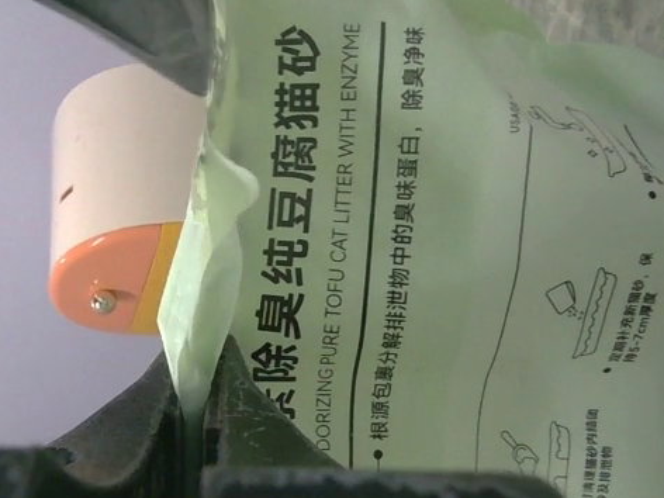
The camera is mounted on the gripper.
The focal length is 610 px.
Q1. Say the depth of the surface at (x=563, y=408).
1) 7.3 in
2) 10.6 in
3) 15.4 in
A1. 1)

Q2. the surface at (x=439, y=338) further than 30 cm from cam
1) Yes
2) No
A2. 2)

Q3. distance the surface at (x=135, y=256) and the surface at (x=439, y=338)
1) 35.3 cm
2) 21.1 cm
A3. 1)

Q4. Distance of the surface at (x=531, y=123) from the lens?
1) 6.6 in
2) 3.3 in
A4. 1)

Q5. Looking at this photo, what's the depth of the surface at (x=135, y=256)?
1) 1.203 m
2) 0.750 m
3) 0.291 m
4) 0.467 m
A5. 4)

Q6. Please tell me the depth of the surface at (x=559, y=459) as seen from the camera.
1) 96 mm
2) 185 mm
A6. 2)

